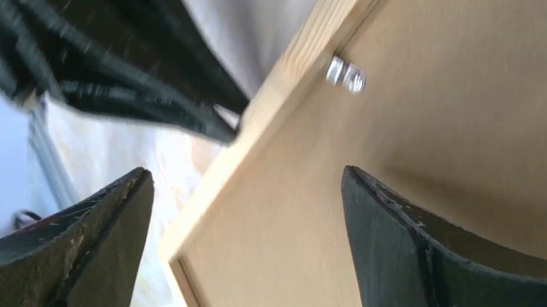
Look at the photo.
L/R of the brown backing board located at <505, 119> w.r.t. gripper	Right.
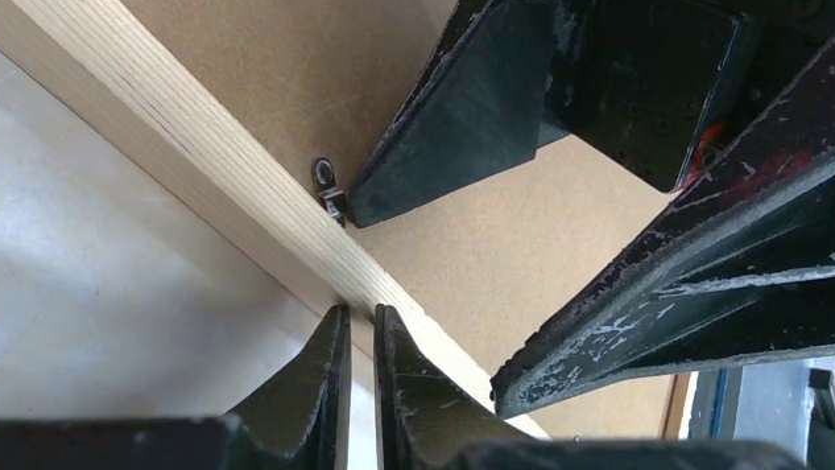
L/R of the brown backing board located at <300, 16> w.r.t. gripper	Left.
